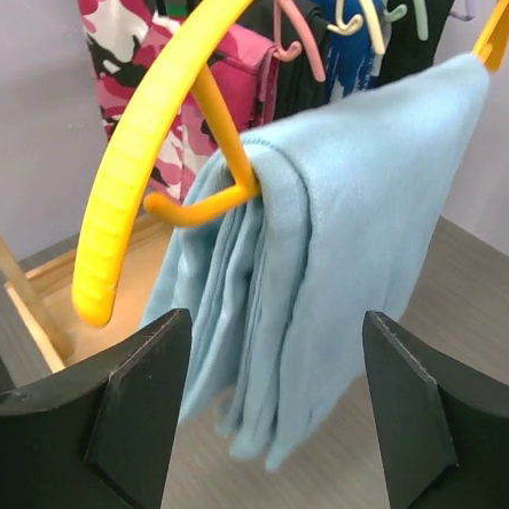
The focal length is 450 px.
<question>What is the distance between the camera and the cloth @ column 299, row 94? Give it in cm. Just the number.</question>
<answer>48.4</answer>
